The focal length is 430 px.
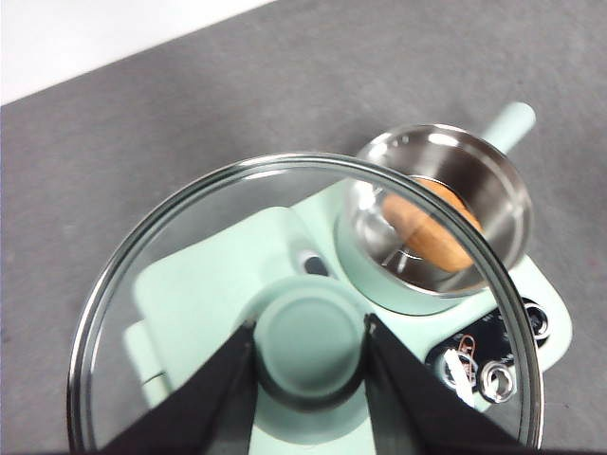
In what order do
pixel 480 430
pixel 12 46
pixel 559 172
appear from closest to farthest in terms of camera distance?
pixel 480 430 → pixel 12 46 → pixel 559 172

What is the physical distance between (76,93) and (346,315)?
56.9 centimetres

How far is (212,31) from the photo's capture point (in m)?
0.598

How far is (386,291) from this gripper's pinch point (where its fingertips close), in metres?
0.261

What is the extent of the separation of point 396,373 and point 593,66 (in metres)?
0.691

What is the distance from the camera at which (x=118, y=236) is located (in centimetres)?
48.2

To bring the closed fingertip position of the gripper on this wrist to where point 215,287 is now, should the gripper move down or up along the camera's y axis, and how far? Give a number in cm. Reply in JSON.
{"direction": "down", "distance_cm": 2.3}

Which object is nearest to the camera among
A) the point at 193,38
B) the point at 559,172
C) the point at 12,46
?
the point at 12,46

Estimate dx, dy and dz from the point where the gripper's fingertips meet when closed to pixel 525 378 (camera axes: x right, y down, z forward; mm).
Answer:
(73, 22, 26)

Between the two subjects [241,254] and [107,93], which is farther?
[107,93]

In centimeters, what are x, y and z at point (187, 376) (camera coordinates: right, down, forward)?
(-10.0, 12.1, 35.1)

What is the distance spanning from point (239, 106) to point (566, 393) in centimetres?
49.2

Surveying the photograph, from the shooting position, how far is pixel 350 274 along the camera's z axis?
0.407m

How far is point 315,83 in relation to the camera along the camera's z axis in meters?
0.571

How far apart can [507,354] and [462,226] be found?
0.282 m

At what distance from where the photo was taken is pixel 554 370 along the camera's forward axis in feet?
1.475

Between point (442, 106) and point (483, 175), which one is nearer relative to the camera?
point (483, 175)

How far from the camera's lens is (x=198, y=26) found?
23.48 inches

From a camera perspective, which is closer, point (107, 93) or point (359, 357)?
point (359, 357)

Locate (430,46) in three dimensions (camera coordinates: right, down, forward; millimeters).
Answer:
(167, -253, 604)

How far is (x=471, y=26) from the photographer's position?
2.044 feet

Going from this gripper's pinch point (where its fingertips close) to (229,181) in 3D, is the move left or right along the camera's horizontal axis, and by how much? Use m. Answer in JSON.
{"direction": "left", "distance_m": 0.033}

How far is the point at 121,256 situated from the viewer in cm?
15.7

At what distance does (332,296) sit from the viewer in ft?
0.376

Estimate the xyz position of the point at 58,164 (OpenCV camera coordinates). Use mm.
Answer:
(-298, -75, 512)

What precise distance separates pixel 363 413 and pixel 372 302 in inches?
11.94

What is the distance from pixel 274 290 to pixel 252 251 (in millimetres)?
275
